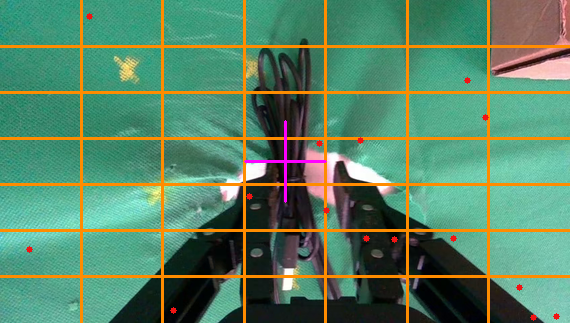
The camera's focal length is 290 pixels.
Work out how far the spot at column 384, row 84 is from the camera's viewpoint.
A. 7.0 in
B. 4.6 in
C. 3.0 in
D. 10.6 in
A

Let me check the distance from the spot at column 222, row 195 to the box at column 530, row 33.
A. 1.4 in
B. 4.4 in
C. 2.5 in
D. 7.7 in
D

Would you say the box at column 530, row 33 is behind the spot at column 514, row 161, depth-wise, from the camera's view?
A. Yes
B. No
B

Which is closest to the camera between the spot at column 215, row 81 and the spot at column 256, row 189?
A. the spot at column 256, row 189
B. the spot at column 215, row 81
A

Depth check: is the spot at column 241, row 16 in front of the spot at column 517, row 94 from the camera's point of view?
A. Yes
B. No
A

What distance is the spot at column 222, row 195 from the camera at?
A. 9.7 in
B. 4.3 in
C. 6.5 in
C

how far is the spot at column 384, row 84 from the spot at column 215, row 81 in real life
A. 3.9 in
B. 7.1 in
A

